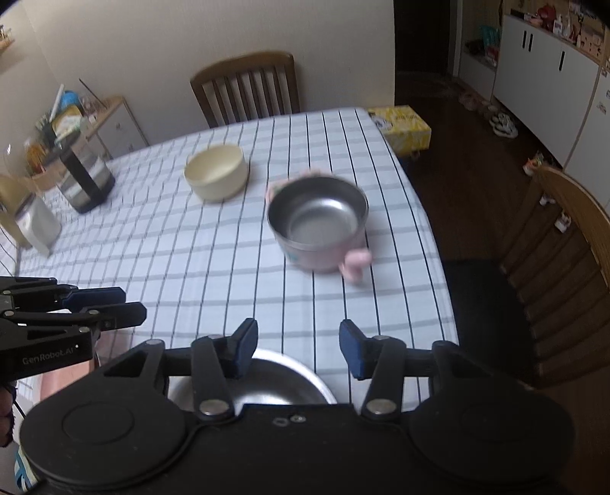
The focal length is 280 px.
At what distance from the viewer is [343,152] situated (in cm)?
51.9

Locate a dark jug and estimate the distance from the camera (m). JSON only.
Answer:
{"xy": [86, 175], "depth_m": 0.467}

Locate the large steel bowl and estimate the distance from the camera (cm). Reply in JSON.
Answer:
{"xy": [282, 375], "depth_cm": 27.4}

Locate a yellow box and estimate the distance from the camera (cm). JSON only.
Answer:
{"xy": [400, 128], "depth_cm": 111.5}

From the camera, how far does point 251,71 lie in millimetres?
1042

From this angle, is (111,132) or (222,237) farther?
(111,132)

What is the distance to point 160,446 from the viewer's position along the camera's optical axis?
0.04m

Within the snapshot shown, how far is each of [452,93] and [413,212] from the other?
2.60 meters

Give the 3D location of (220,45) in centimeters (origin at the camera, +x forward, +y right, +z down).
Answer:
(93.0, -34.4, -92.1)

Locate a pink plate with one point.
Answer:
(57, 381)

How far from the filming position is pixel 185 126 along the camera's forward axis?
1.26 m

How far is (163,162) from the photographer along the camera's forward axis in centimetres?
60.6

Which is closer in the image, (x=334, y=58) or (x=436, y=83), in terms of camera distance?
(x=334, y=58)

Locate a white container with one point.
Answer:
(34,225)

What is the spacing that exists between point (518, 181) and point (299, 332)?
6.151ft

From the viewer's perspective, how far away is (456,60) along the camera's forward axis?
80.41 inches

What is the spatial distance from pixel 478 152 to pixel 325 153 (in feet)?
5.54

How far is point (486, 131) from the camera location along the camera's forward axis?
172.1 cm

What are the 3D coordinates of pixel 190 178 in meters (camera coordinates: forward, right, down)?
(0.482, -0.203, -0.149)

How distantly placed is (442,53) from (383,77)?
6.521ft

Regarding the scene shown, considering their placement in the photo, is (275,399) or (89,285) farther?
(89,285)

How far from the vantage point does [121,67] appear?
906 mm
